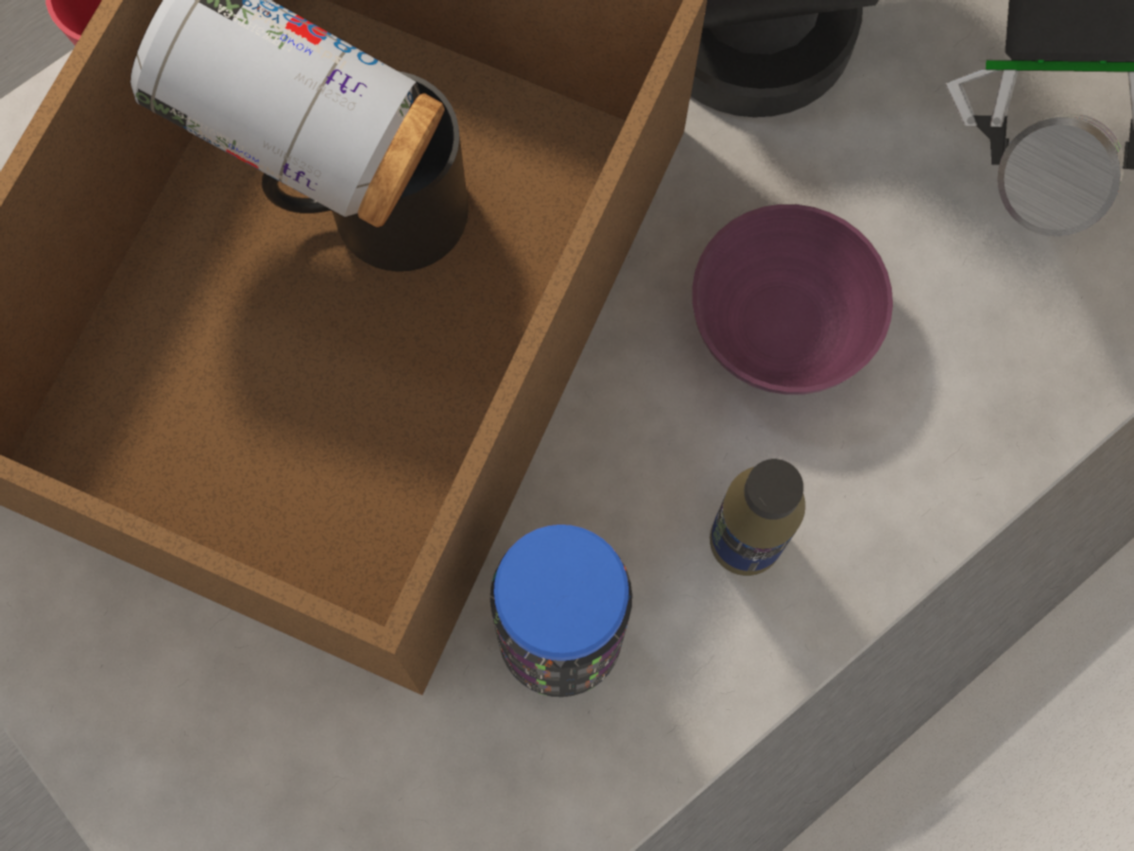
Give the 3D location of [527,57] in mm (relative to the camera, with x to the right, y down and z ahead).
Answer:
(-25, -235, 1002)

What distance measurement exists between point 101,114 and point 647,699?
45.9cm

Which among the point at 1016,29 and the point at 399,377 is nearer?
the point at 1016,29

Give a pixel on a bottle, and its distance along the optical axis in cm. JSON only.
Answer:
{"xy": [758, 517], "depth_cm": 83.7}

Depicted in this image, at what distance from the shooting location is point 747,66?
100.1cm

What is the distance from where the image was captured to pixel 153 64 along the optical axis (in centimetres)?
81.2

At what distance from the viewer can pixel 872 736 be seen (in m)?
1.582

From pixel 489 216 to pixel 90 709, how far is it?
0.387 meters

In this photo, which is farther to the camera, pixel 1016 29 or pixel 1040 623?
pixel 1040 623

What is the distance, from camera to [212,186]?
1009 millimetres

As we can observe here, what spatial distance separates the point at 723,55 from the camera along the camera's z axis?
100.3 centimetres

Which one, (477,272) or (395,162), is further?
(477,272)

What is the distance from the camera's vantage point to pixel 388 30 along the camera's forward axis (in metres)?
1.042

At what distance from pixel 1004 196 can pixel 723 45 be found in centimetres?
21.8

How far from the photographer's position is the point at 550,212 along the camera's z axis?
1.006 m

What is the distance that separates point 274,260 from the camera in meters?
0.995

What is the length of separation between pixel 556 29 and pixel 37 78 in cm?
35.1

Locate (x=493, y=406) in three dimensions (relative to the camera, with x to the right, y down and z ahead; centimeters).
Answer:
(-3.7, -1.0, 79.4)

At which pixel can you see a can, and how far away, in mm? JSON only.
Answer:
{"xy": [1060, 174], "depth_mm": 876}
